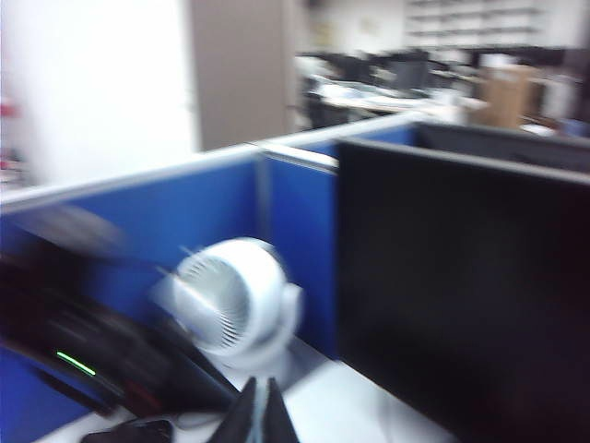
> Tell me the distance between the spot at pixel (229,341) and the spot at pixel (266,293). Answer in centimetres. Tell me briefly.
Straight line: 11.8cm.
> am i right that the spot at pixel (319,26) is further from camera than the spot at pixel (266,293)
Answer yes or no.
Yes
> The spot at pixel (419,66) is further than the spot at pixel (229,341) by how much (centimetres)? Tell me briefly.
Close to 305.8cm.
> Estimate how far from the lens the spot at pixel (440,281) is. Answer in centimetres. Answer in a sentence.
The spot at pixel (440,281) sits about 46.7cm away.
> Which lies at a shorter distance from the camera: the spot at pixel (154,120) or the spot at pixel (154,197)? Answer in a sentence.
The spot at pixel (154,197) is nearer the lens.
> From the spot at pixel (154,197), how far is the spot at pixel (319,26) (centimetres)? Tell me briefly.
About 541.3cm apart.
